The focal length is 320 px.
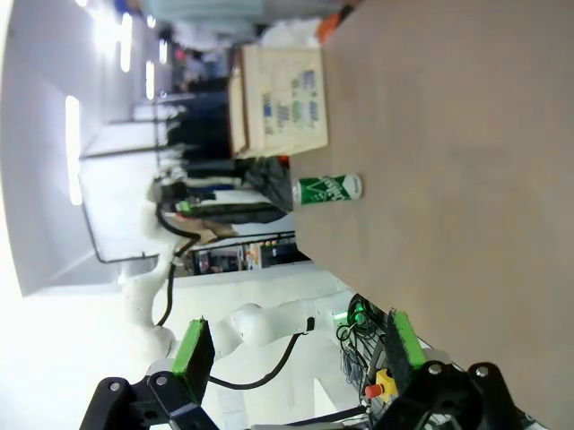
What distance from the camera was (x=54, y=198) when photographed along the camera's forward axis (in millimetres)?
2219

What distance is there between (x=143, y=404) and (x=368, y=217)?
1.917ft

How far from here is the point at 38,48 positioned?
2.099 meters

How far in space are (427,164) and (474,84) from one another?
14.2 centimetres

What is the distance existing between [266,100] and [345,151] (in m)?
0.218

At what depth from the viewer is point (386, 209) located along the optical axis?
0.564 meters

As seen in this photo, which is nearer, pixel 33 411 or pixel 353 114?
pixel 353 114

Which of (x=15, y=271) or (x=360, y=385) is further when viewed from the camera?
(x=15, y=271)

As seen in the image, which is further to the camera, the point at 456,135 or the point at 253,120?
the point at 253,120

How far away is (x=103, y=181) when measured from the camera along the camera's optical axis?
2.105 m

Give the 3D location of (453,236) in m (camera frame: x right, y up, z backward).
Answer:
(0.221, -0.020, -0.399)

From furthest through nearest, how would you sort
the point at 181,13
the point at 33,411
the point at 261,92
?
1. the point at 33,411
2. the point at 181,13
3. the point at 261,92

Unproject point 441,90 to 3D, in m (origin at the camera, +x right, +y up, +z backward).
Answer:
(0.205, 0.175, -0.379)

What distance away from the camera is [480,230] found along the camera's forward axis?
35.0 cm

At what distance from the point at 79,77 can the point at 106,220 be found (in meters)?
1.843

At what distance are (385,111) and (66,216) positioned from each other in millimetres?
2717

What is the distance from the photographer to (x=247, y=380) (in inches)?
75.59

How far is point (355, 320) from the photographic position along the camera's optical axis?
920mm

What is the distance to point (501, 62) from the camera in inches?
10.72

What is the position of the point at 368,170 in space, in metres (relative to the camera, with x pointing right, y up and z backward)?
(0.156, 0.098, -0.614)

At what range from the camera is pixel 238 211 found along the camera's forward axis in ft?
5.905

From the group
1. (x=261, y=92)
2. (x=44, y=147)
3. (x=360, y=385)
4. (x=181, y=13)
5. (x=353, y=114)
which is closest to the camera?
(x=353, y=114)

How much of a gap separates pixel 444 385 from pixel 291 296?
6.163 feet
